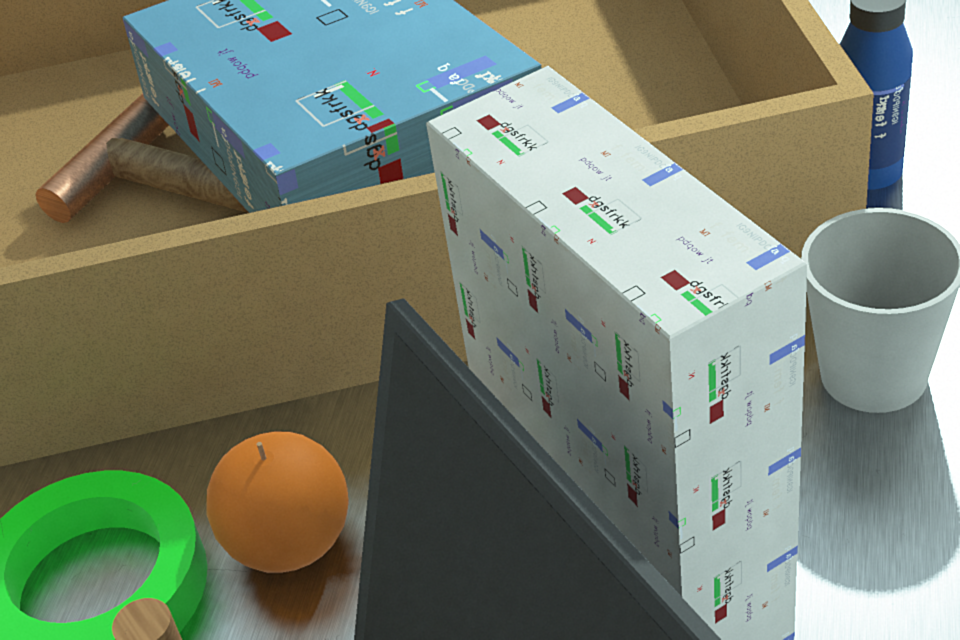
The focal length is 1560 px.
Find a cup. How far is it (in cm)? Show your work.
Position in the image: (880, 276)
Endpoints: (881, 208), (881, 412)
Apparent span = 412 − 208 = 204 px
Real span ≈ 10.3 cm
Depth = focal length × real span ÷ apparent span = 1560 × 10.3 ÷ 204 = 78.8 cm
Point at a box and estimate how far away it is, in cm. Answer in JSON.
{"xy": [634, 338], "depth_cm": 54.5}
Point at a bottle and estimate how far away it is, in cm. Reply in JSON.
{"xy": [886, 77], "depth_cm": 86.2}
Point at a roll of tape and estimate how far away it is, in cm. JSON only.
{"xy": [91, 512], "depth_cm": 78.5}
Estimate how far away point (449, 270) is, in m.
0.806
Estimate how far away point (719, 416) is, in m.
0.561
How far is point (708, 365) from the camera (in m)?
0.540
